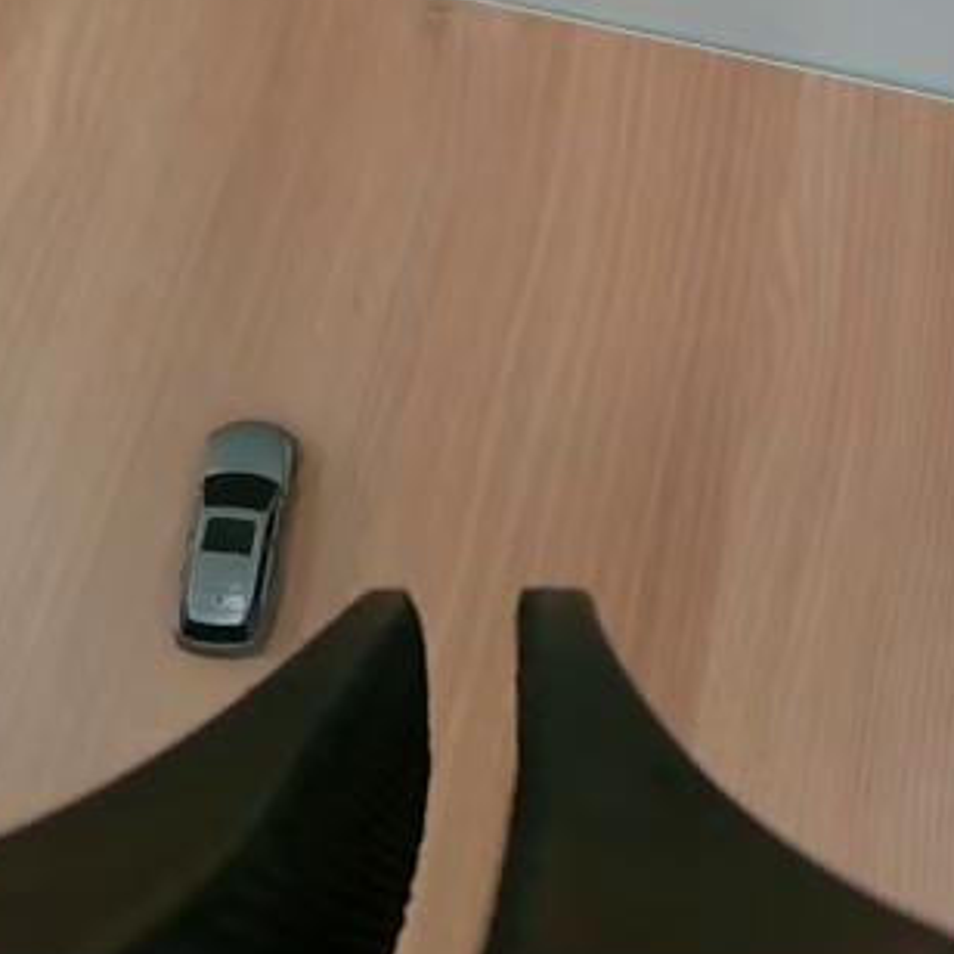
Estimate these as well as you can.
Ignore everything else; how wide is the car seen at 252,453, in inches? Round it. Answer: 1 in.
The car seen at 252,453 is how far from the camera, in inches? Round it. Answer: 14 in.
